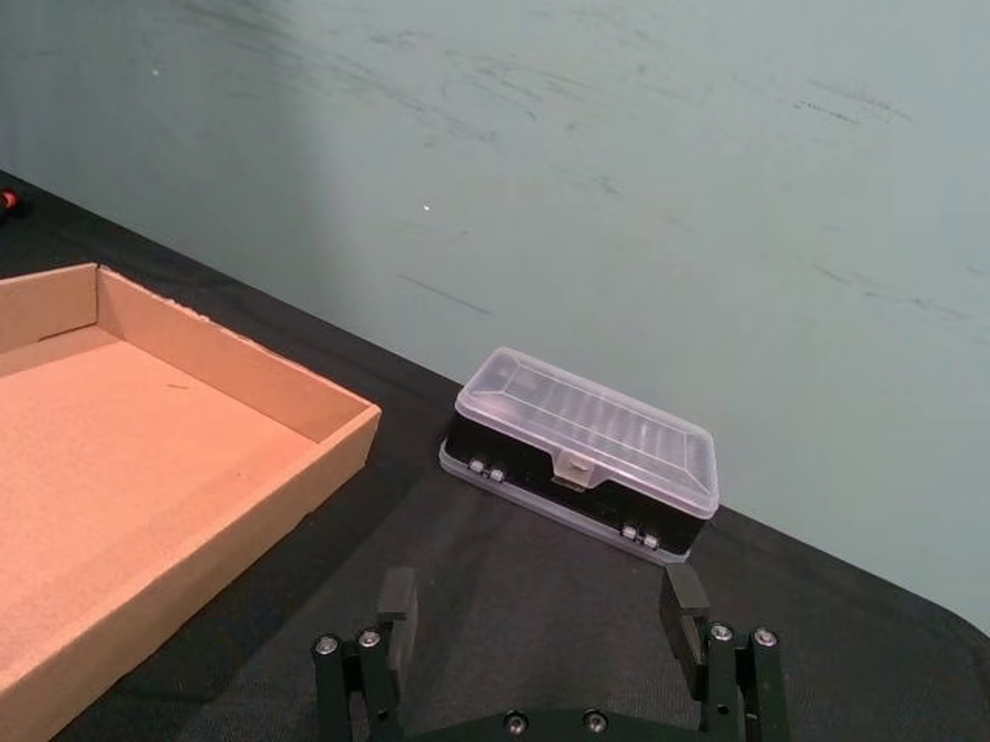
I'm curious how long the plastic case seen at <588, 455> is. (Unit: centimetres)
It measures roughly 15.0 cm.

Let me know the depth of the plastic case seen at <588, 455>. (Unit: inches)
About 13.1 in from the camera.

